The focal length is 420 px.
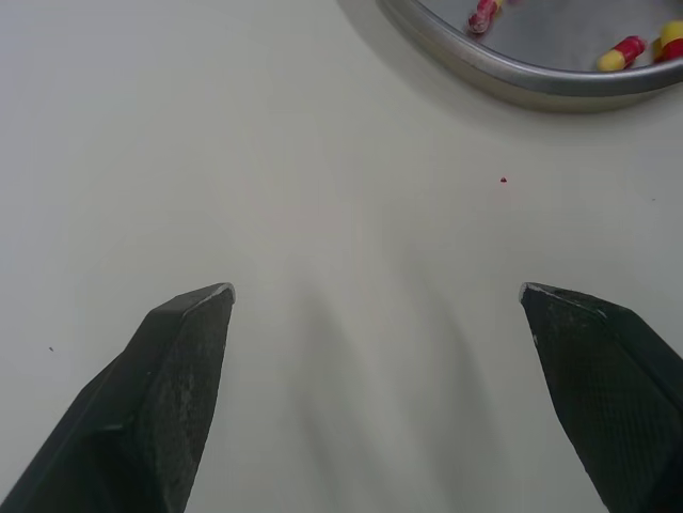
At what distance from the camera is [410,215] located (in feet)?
0.50

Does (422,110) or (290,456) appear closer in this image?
(290,456)

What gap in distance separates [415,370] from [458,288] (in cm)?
3.1

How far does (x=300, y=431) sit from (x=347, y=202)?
0.08m

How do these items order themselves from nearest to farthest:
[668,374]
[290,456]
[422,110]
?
1. [668,374]
2. [290,456]
3. [422,110]

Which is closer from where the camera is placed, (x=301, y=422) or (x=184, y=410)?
(x=184, y=410)

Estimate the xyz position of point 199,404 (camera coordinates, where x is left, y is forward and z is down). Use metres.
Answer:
(0.026, 0.076, 0.027)

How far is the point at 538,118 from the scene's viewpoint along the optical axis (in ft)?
0.51

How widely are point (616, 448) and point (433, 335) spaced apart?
0.238 ft

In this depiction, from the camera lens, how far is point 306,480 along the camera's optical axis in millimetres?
132

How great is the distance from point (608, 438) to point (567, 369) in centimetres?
1.5

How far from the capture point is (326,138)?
165mm

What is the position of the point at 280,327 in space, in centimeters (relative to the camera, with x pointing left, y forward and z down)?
(2.3, 14.8, 2.4)

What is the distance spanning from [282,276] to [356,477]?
70 millimetres

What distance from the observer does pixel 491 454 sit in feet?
0.41

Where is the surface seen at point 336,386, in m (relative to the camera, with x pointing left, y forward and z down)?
(0.003, 0.140, 0.043)

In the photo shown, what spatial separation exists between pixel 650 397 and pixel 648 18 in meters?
0.15

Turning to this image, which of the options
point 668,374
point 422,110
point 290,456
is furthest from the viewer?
point 422,110

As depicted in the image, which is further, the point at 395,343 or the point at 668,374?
the point at 395,343

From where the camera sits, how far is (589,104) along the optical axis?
0.462 feet

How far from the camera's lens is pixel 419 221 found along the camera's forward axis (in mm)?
151

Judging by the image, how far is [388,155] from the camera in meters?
0.16

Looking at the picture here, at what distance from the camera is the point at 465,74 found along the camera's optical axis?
0.490 feet
